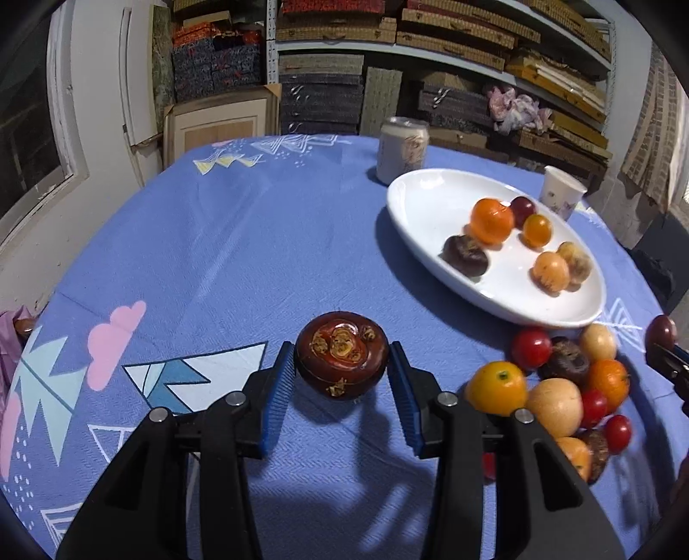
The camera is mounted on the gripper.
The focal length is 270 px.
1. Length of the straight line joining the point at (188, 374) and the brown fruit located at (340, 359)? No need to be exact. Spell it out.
Eleven centimetres.
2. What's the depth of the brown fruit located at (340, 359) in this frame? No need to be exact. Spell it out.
Eleven centimetres.
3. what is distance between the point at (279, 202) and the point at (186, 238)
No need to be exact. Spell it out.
Eleven centimetres.
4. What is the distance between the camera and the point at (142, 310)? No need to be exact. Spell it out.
Seventeen centimetres.
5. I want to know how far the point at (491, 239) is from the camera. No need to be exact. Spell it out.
Twenty-three centimetres.
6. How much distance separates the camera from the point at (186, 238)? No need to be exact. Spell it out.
Twenty-four centimetres.
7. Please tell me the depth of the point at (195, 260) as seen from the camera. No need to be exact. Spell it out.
Twenty-one centimetres.
